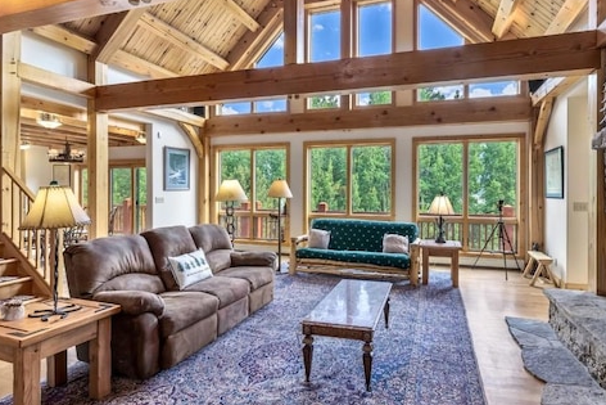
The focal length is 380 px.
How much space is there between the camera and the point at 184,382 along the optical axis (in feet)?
8.87

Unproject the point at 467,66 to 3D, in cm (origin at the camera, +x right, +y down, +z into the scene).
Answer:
(174, -143, 382)

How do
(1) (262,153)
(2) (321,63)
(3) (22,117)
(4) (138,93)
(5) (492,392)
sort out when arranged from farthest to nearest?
(1) (262,153) > (3) (22,117) > (4) (138,93) > (2) (321,63) > (5) (492,392)

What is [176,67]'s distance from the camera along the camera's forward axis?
7250 millimetres

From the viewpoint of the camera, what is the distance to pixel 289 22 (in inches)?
187

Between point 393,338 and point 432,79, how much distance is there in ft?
8.82

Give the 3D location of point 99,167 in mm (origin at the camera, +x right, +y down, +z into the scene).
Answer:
(-2903, -510, 5713)

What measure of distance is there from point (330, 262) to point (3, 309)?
12.8 ft

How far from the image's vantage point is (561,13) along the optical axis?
414 cm

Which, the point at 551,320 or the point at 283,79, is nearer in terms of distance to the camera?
the point at 551,320

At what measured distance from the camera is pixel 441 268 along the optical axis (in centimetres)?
632

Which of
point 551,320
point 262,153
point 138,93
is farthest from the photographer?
point 262,153

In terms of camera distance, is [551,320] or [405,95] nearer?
[551,320]

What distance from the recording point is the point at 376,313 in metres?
2.81

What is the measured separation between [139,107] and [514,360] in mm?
5345

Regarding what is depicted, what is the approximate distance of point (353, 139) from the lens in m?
7.07

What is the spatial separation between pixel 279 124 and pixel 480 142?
12.3 ft

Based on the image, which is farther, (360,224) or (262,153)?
(262,153)

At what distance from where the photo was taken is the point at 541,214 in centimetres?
575

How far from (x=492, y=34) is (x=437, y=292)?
4138 millimetres

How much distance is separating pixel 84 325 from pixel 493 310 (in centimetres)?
383

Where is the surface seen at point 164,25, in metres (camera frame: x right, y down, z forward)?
(-2.22, -2.90, 6.31)

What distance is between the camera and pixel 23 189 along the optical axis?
4.50 metres
